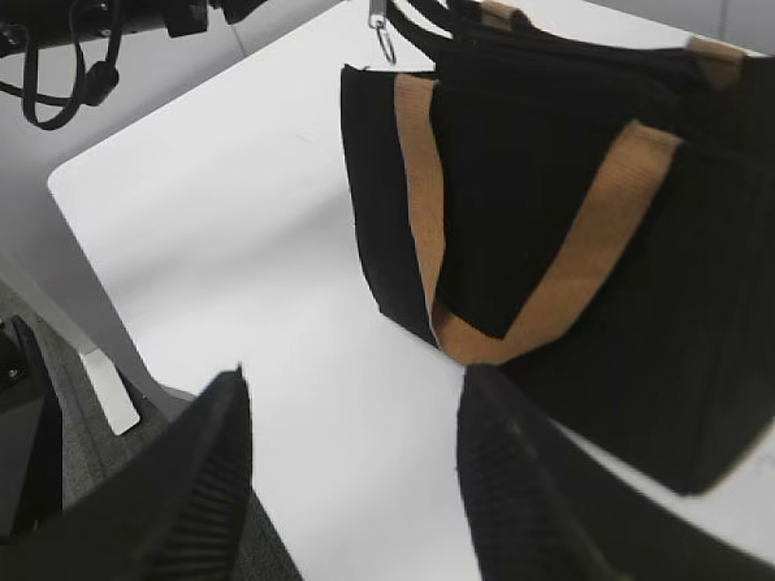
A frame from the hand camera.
Quick one: lateral offset from the jaws to the bag at (528, 169)?
[A] left: 0.083 m
[B] right: 0.083 m
[B]
How far in front of the tool tip does the bag at (528, 169) sit along the gripper's axis, ignoring sideways offset?
[A] 0.189 m
[B] 0.123 m
[A]
